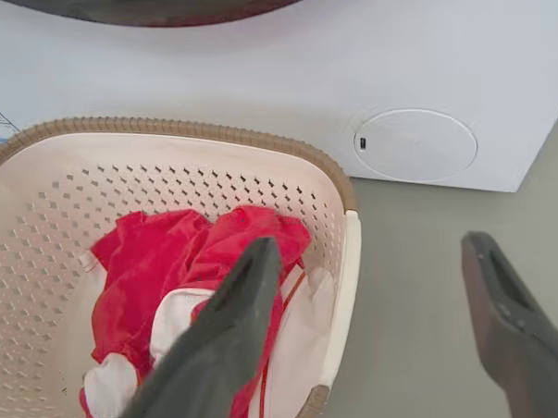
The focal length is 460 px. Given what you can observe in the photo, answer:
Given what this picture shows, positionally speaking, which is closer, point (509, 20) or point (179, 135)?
point (509, 20)

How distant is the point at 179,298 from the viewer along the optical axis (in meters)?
0.344

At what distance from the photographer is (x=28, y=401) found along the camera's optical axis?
0.398 metres

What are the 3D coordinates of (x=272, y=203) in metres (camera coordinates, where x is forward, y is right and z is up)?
(0.401, -0.004, 0.004)

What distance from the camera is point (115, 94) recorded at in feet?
1.363

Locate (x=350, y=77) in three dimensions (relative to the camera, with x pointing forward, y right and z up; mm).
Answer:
(326, 52, 97)

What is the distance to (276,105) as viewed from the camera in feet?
1.235

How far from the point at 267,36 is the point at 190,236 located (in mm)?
195

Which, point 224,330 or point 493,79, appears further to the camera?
point 493,79

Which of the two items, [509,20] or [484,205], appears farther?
[484,205]

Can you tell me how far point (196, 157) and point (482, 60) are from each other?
0.770 ft

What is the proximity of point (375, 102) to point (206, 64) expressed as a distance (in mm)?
132

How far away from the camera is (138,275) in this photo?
0.437 meters

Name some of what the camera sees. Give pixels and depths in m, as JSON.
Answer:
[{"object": "basket", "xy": [47, 208], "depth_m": 0.424}]

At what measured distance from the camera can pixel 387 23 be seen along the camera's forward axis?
27.3cm

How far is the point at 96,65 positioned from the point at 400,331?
0.336 meters

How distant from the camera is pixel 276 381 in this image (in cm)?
36.3

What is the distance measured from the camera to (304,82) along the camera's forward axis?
34.2 centimetres
